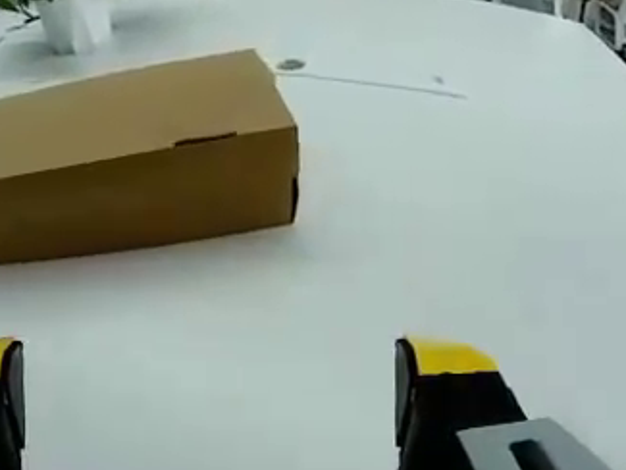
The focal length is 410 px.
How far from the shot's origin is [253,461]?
20.0 centimetres

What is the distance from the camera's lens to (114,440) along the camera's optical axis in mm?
197

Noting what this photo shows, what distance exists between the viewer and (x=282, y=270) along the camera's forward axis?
29.5 cm

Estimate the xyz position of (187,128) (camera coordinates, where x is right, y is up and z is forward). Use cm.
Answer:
(-8.3, 7.2, 25.6)

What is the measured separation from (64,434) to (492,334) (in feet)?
0.919

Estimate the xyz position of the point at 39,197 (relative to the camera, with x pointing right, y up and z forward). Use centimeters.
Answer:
(-18.8, 2.1, 23.5)

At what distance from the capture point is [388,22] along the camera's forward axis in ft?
2.297

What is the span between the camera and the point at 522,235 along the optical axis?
322mm

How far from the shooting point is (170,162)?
9.77 inches

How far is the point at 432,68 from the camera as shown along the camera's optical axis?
545mm

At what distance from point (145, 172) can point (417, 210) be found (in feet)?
0.727

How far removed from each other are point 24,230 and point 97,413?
0.154 m

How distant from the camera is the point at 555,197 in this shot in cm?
35.5

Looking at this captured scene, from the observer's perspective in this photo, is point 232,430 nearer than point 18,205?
Yes

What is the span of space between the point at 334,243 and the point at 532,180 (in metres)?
0.227

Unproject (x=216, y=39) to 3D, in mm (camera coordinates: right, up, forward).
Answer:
(-157, 339, 630)

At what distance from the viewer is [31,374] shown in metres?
0.215

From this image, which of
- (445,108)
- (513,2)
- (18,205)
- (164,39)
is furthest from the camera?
(513,2)

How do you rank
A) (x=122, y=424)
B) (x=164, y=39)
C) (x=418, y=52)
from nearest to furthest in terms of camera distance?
(x=122, y=424) → (x=418, y=52) → (x=164, y=39)

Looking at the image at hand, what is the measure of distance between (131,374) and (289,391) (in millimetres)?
98

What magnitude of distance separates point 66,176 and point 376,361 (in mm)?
235

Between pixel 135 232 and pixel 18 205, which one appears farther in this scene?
pixel 135 232

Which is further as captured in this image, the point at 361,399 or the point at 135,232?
the point at 135,232
